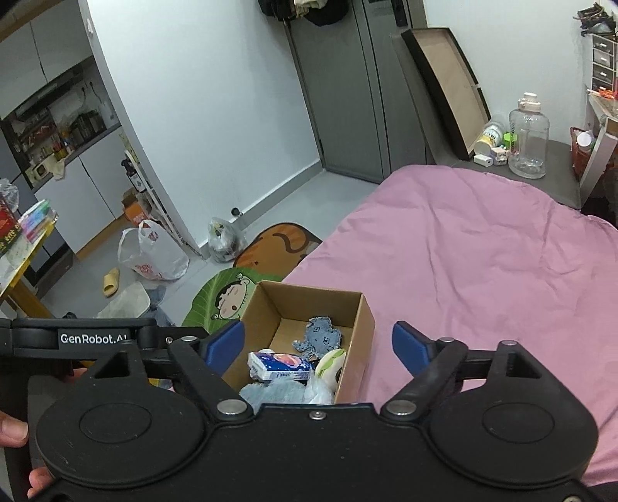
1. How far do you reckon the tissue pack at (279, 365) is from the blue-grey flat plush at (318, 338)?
Somewhere around 7.8 centimetres.
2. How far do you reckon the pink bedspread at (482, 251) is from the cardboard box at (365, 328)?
Somewhere around 26.7 centimetres.
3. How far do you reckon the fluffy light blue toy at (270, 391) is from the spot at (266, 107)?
Somewhere around 140.1 centimetres.
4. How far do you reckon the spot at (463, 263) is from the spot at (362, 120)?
Somewhere around 113.9 centimetres.
